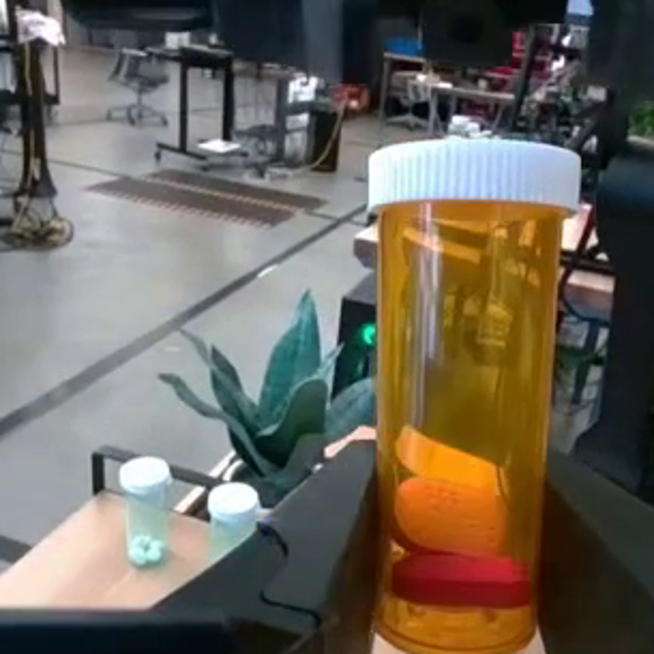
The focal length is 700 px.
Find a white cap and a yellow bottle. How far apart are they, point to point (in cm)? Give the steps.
White cap: pixel (504, 170), depth ≈ 8.1 cm
Yellow bottle: pixel (470, 198), depth ≈ 8.2 cm
Gap in the image plane ≈ 0.5 cm
Depth gap = 8.2 - 8.1 = 0.1 cm
Straight-line distance = sqrt(gap in the image plane^2 + depth gap^2) = sqrt(0.5^2 + 0.1^2) = 0.5 cm
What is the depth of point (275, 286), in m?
3.670
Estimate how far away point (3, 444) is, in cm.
216.3
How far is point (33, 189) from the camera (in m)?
4.169
